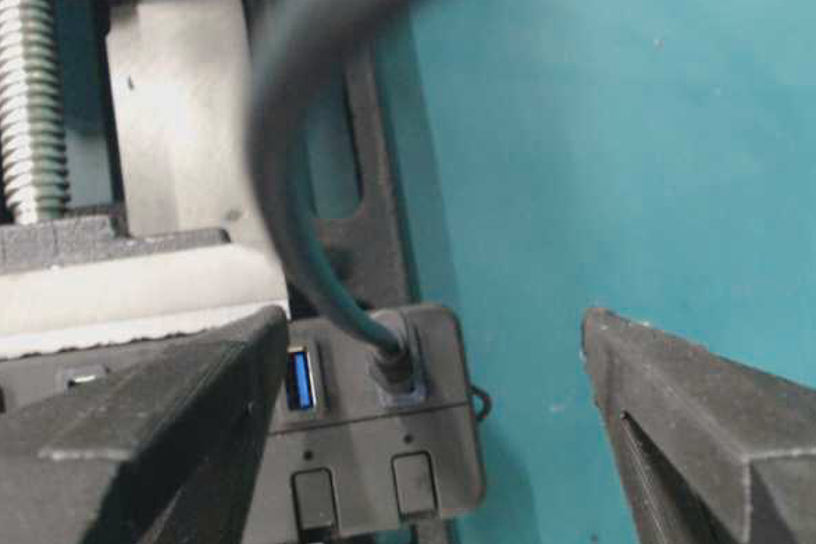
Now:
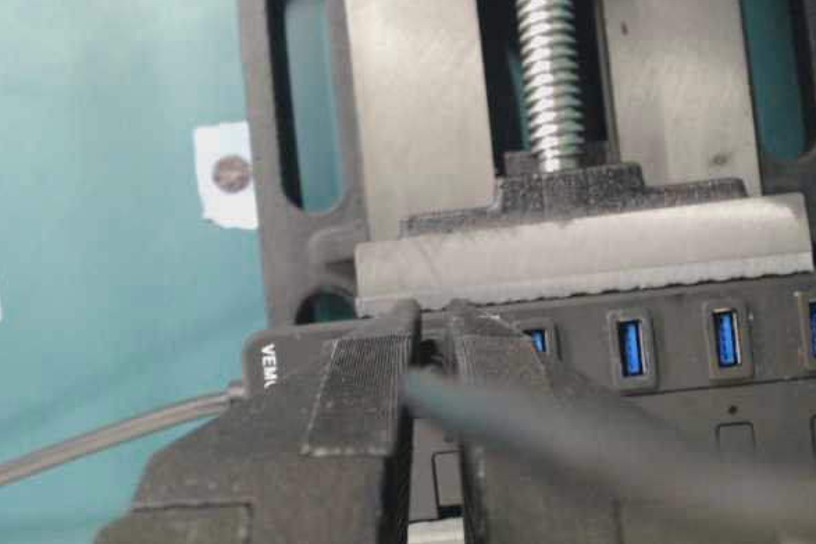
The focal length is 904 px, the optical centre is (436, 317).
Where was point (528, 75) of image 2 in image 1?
[5, 124]
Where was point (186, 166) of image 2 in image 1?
out of view
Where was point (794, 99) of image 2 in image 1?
[349, 162]
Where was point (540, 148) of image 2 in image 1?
[15, 200]
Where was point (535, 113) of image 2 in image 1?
[11, 163]
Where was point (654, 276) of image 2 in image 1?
[117, 331]
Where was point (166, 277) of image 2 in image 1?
out of view
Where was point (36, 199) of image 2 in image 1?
out of view
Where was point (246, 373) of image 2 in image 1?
out of view
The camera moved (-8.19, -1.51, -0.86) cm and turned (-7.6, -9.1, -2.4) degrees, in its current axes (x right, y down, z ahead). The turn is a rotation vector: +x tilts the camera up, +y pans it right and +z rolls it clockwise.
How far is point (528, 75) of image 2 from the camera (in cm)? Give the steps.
In image 1: (5, 124)
Lens distortion: small
With the camera's turn undone = (5, 124) rotated by (7.6, 9.1, 2.4) degrees = (168, -5)
Shift in x = 168 - 528 = -360 px
Pixels from centre = 168 - 436 = -268 px
Depth = (focal length × move right - pixels from centre × move ahead) / shift = (904 × (-8.19) - (-268) × (-0.86)) / (-360) = (-7403.76 - 230.48) / (-360) = -7634.24 / (-360) = 21.2 cm
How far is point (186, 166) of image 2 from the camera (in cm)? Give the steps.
In image 1: out of view, so can't triangulate
Estimated depth ≈ 25.5 cm
